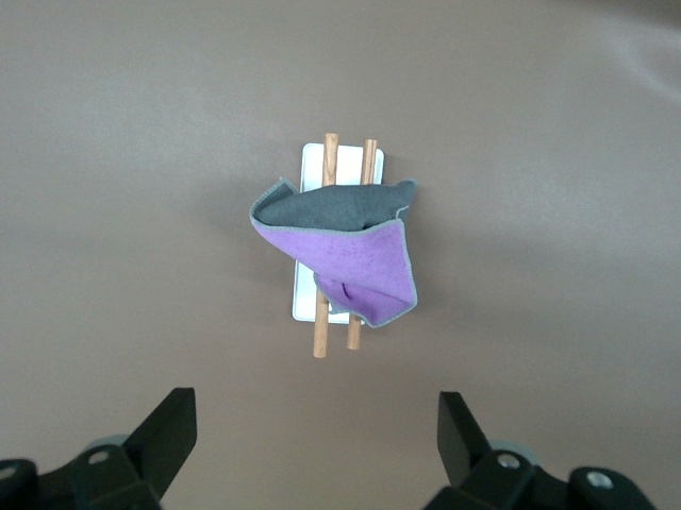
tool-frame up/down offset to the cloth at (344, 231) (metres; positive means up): +0.07
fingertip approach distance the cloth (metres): 0.25
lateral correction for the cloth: right
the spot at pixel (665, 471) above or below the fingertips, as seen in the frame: below
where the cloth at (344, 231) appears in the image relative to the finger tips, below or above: above
